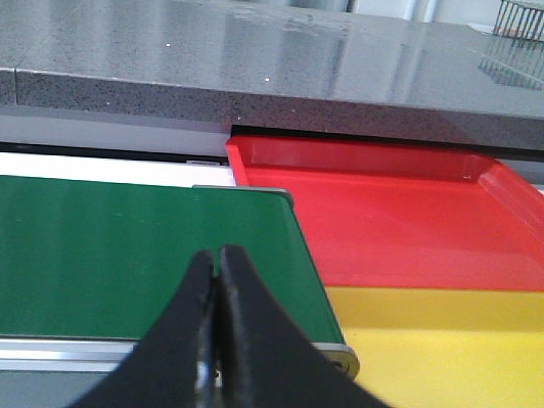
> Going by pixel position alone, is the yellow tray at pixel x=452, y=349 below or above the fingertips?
below
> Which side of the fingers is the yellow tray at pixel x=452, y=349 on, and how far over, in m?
right by 0.163 m
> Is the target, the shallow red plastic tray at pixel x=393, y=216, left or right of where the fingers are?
right
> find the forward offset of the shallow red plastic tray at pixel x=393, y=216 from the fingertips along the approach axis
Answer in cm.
approximately 35.8 cm
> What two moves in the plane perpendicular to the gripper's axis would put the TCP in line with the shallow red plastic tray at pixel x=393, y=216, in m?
right by 0.175 m / down by 0.170 m
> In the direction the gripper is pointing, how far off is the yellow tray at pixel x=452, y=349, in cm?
approximately 18.8 cm
